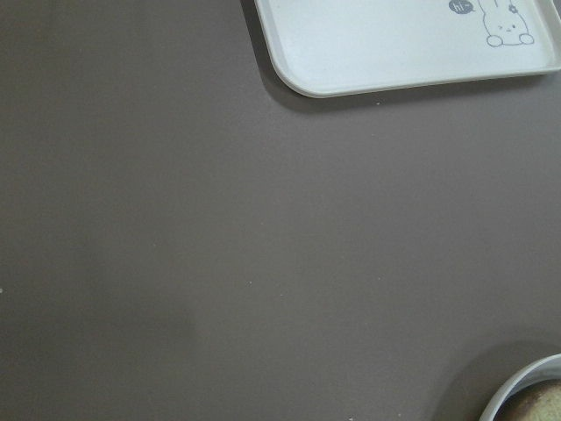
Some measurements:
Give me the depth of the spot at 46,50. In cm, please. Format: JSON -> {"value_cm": 26.1}
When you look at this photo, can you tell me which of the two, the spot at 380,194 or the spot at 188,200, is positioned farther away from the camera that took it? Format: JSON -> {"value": "spot at 380,194"}
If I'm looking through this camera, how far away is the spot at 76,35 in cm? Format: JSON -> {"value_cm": 26.9}
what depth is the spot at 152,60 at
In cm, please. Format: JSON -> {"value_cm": 28.0}
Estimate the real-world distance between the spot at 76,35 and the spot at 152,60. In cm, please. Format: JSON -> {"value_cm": 5.0}
